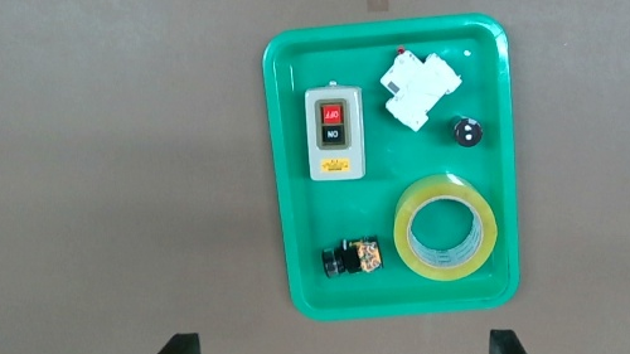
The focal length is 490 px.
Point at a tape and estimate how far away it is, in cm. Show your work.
Pixel: (445, 265)
Edges: (404, 191), (480, 266)
Size in pixels = sqrt((480 - 404)^2 + (266 - 191)^2) = 107 px
Physical size: about 11.6 cm
Distance from the camera = focal length * physical size / size in pixels = 490 * 11.6 / 107 = 53.1 cm
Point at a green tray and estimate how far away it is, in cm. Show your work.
Pixel: (321, 213)
Edges: (383, 22), (406, 314)
Size in pixels = sqrt((406 - 383)^2 + (314 - 22)^2) = 293 px
Physical size: about 33.1 cm
Distance from the camera = focal length * physical size / size in pixels = 490 * 33.1 / 293 = 55.4 cm
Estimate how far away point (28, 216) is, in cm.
57.9
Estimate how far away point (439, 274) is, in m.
0.536
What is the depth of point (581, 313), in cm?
58.4
